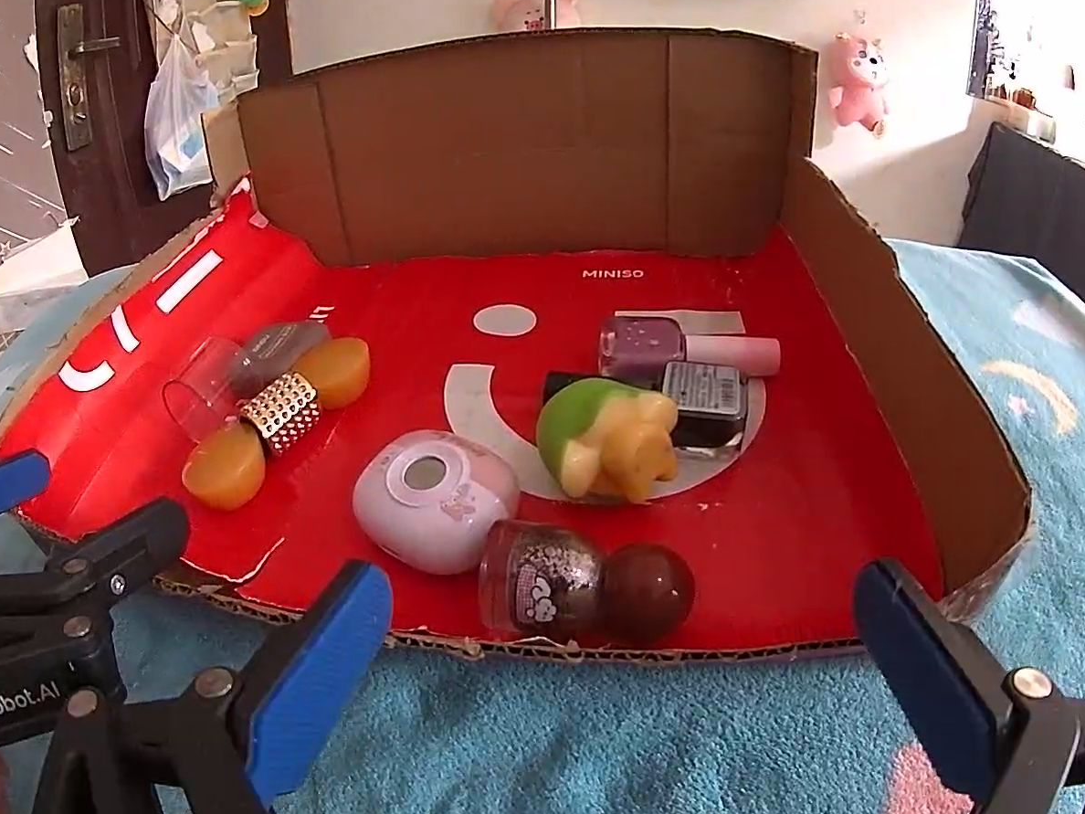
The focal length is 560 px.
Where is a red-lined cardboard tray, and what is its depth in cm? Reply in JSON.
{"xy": [875, 449], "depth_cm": 17.8}
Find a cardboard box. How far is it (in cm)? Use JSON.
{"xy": [565, 139], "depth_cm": 29.2}
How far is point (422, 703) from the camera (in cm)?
13.2
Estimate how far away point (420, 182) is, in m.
0.309
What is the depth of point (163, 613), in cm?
14.0
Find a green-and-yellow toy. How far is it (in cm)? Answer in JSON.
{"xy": [601, 432], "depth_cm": 17.0}
